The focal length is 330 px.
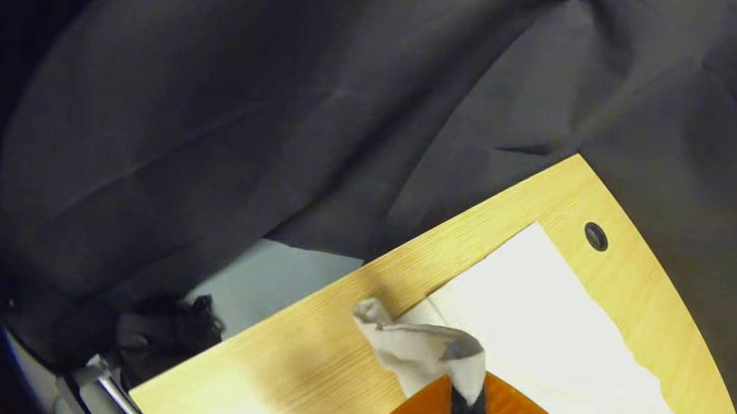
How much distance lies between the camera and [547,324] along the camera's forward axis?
317 millimetres

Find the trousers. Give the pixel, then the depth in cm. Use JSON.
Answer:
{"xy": [560, 344], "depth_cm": 30.2}

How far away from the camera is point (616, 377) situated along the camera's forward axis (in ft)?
0.91

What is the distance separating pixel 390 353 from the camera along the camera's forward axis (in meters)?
0.26

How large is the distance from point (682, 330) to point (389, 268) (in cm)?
59.4

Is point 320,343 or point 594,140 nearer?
point 320,343

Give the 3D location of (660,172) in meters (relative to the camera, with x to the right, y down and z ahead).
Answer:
(0.508, -0.092, 0.399)

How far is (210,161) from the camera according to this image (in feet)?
1.81

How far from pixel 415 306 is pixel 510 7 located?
1.598 ft

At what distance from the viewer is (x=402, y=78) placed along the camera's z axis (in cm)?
51.2

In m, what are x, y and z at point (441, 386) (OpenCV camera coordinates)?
(0.026, 0.084, 0.111)

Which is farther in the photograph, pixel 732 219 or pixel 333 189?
pixel 333 189

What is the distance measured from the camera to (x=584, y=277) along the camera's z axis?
0.37 m

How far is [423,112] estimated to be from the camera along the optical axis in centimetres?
58.3

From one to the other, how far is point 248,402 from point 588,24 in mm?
680

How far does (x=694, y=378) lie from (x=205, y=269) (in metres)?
1.28

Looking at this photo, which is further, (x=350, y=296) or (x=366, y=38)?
(x=366, y=38)

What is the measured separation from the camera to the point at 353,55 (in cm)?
45.6
